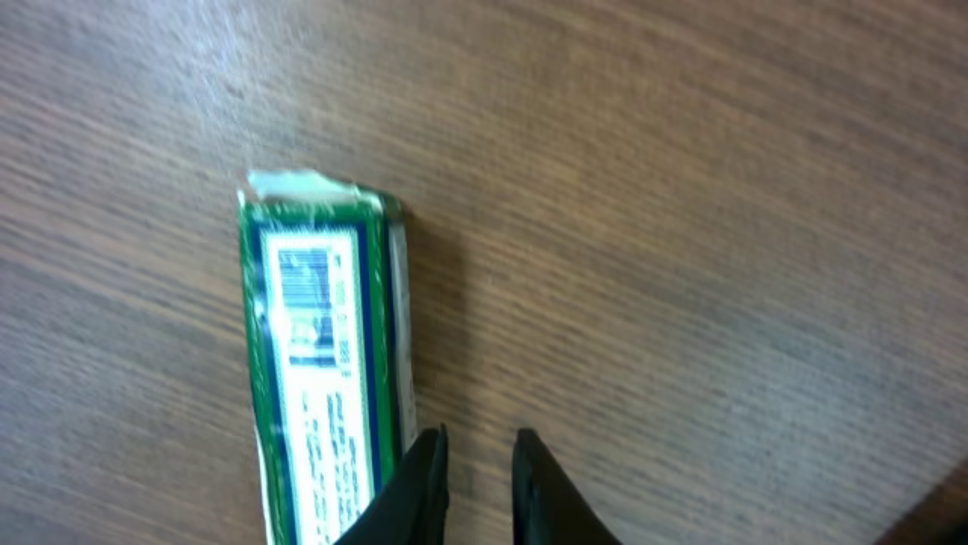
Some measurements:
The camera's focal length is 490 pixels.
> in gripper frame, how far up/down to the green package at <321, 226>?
Up: 42 millimeters
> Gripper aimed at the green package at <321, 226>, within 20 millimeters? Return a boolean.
False
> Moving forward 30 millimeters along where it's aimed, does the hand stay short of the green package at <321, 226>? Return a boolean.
False
